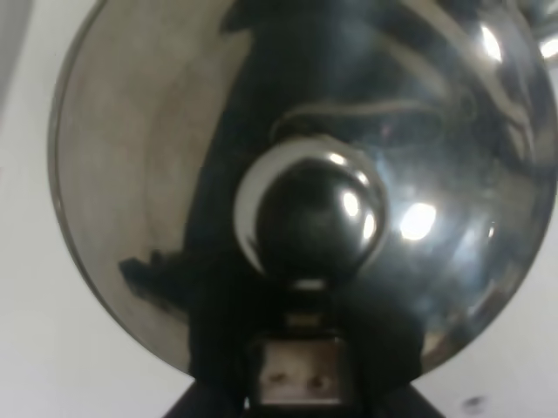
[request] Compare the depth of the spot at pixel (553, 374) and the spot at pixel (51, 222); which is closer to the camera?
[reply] spot at pixel (553, 374)
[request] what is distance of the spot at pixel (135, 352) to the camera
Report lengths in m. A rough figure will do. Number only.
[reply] 0.28
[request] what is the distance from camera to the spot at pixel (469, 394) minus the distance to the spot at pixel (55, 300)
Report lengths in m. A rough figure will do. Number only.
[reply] -0.06
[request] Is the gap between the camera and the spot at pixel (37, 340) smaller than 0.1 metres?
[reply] nope
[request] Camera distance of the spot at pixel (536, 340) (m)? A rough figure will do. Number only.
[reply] 0.21
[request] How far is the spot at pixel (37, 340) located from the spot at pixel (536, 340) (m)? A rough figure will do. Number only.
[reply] 0.25
